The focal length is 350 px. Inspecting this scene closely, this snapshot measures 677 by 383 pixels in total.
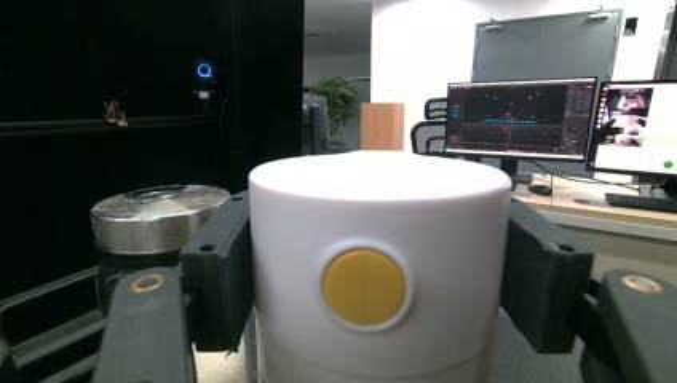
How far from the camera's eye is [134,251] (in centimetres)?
12.6

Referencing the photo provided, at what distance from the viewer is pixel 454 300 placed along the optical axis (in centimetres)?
6.6

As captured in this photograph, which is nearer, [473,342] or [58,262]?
[473,342]

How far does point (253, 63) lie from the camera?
1496mm

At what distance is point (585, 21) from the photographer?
8.925 feet

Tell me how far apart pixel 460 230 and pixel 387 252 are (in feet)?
0.048

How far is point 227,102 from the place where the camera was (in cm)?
153.2

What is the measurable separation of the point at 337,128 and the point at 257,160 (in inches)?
127.79

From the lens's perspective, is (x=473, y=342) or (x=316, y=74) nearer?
(x=473, y=342)

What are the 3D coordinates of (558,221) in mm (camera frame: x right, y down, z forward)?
(802, 105, 1251)

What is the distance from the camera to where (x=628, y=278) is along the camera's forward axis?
0.066 metres

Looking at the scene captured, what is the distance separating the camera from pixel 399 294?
0.204 feet

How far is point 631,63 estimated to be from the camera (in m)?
2.549

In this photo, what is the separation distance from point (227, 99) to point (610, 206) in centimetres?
156.1

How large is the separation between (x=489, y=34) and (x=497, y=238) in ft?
12.533

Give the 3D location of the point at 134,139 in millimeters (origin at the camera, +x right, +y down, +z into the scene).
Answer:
(-731, -190, 1248)

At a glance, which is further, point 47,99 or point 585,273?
point 47,99

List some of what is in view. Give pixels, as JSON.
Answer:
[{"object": "white lid", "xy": [380, 177]}]
